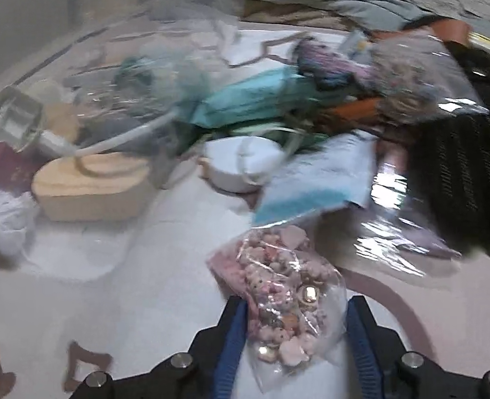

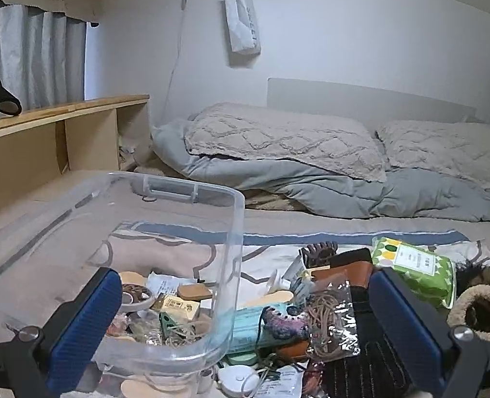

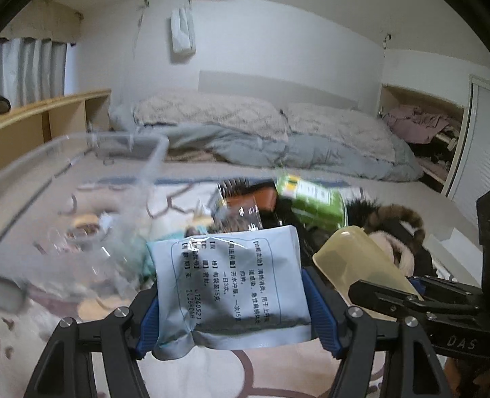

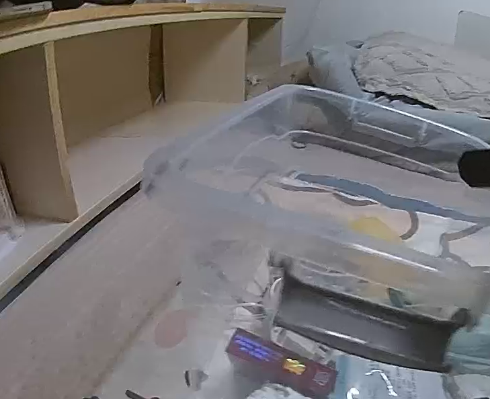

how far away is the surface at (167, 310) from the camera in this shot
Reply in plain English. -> The distance between the lens and the surface at (167, 310) is 38.2 centimeters.
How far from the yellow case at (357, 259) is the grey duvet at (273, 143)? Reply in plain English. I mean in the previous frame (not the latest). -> As the crow flies, the grey duvet at (273, 143) to the yellow case at (357, 259) is 78.1 centimeters.
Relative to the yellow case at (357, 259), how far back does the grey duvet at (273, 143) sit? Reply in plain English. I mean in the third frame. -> Taking the yellow case at (357, 259) as the reference, the grey duvet at (273, 143) is farther away by 72.9 centimeters.
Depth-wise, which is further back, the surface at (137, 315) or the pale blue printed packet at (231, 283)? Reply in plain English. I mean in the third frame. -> Out of the surface at (137, 315) and the pale blue printed packet at (231, 283), the one further from the camera is the pale blue printed packet at (231, 283).
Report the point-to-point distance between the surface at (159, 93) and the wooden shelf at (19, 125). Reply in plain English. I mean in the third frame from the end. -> The distance from the surface at (159, 93) to the wooden shelf at (19, 125) is 85.3 centimeters.
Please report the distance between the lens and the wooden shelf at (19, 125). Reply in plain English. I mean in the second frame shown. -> The estimated depth of the wooden shelf at (19, 125) from the camera is 51.2 centimeters.
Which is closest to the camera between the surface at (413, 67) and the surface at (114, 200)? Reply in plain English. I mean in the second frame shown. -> Looking at the surface at (413, 67) and the surface at (114, 200), the camera sits closer to the surface at (114, 200).
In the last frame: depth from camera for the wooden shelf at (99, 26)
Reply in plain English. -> The camera sees the wooden shelf at (99, 26) at a depth of 51.3 centimeters.
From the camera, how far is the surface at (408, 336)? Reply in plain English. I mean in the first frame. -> The photo places the surface at (408, 336) at a depth of 10.4 centimeters.
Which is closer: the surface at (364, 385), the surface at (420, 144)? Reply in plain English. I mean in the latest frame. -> Measured from the camera, the closer of the surface at (364, 385) and the surface at (420, 144) is the surface at (364, 385).
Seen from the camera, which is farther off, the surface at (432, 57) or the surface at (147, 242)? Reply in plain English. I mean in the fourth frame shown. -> Of the surface at (432, 57) and the surface at (147, 242), the more distant from the viewpoint is the surface at (432, 57).
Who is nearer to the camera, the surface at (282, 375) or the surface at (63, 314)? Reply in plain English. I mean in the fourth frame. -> In the depth comparison of the surface at (282, 375) and the surface at (63, 314), the closer one is the surface at (282, 375).
